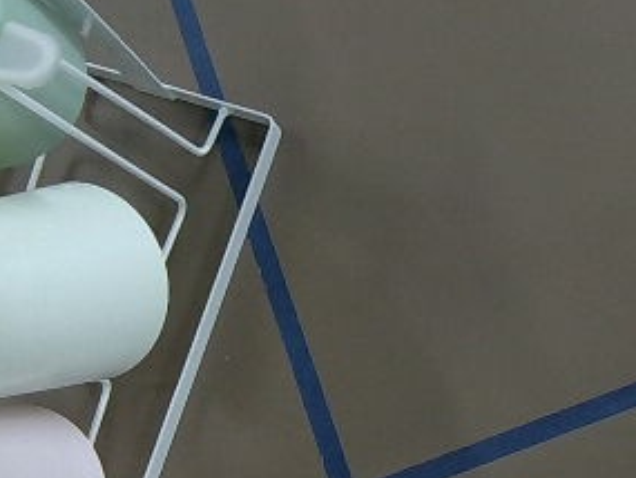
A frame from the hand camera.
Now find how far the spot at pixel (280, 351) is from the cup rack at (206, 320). 37 mm
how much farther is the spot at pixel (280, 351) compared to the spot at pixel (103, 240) 93 mm
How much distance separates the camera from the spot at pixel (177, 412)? 471 mm
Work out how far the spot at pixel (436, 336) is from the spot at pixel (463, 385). 25 mm
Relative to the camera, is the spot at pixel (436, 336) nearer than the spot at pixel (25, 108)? Nope
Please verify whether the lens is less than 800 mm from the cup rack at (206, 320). Yep
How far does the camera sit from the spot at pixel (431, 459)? 443 mm
